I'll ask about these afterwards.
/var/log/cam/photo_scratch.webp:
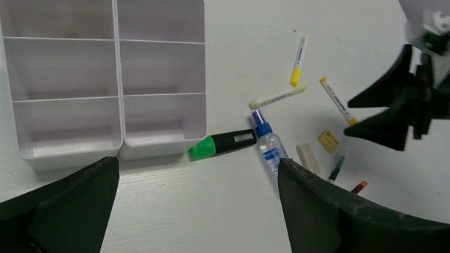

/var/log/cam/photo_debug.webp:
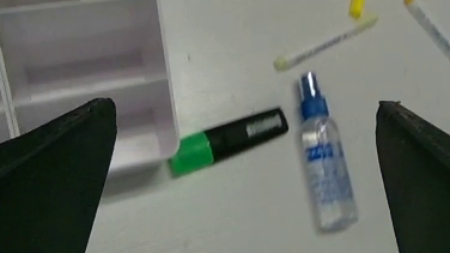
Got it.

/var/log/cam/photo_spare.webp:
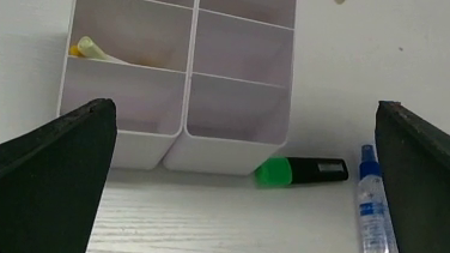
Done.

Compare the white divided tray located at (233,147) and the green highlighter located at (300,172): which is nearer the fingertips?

The white divided tray

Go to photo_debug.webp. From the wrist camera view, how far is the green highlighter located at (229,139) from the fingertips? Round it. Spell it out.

Nine inches

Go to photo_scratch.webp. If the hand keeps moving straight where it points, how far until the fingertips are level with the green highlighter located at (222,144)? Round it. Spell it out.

Six inches

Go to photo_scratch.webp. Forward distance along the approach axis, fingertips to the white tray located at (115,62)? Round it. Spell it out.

Six inches

